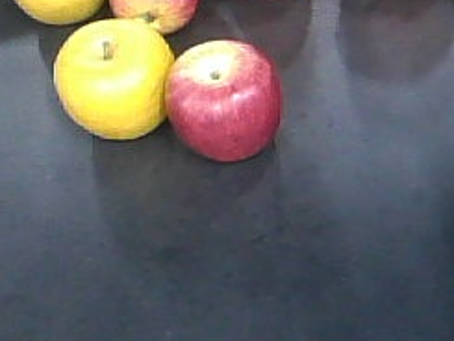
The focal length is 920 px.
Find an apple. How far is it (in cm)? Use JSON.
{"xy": [225, 106], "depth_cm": 58.4}
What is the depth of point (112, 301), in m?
0.567
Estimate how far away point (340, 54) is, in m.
0.689
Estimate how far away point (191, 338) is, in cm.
54.8
